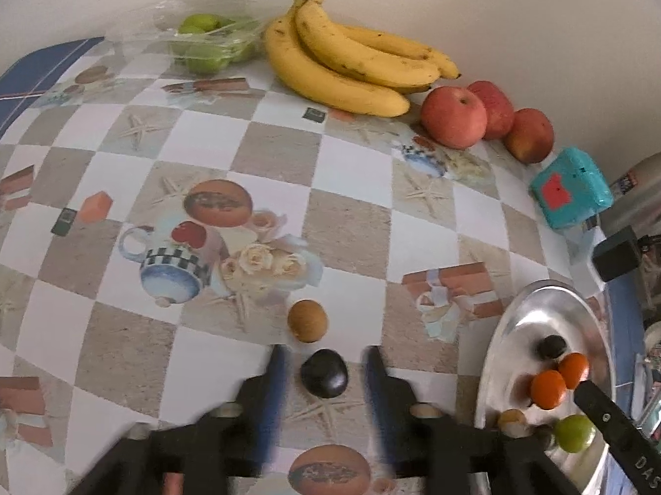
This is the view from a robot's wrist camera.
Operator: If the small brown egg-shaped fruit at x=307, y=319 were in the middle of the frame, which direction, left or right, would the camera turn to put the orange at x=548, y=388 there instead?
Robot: right
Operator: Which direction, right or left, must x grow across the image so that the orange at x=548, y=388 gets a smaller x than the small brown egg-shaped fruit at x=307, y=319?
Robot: left
